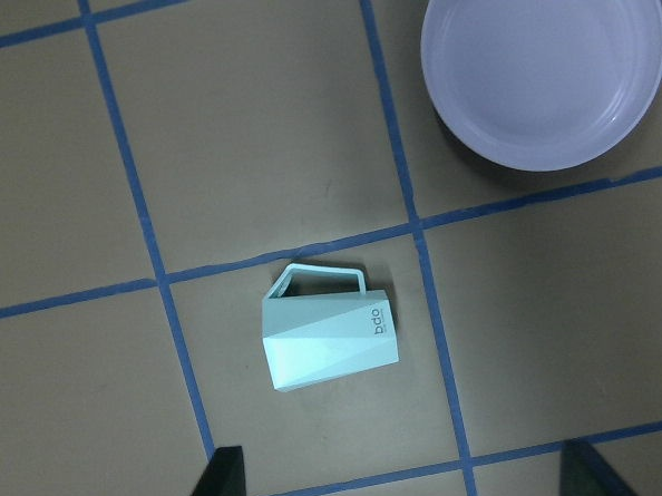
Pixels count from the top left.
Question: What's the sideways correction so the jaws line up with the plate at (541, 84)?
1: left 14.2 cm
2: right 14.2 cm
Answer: 2

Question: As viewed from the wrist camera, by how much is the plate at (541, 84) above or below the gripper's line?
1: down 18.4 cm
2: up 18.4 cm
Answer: 2

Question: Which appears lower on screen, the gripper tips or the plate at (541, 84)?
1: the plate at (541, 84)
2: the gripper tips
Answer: 2

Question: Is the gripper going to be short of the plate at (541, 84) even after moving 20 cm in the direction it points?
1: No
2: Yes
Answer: 2

